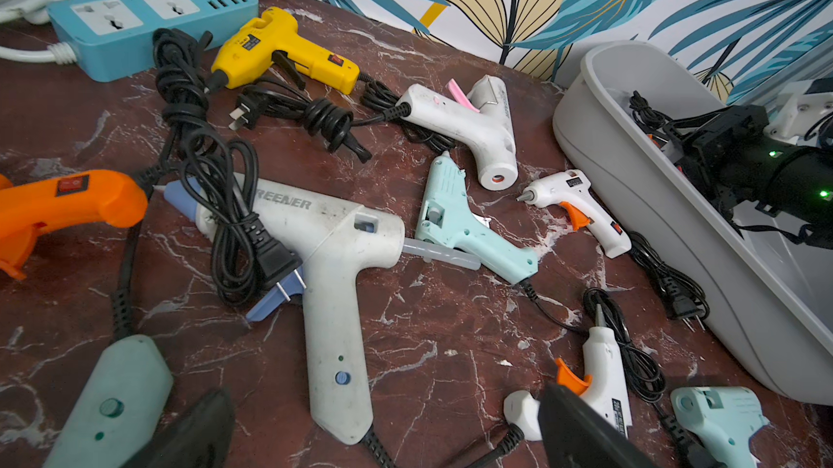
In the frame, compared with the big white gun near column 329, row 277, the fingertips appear lower.
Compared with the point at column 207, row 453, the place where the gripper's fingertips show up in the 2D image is higher.
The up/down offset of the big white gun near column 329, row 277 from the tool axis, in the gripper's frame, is 43 millimeters down.
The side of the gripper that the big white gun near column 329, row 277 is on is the left.
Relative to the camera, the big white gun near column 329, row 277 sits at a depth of 214 millimeters.
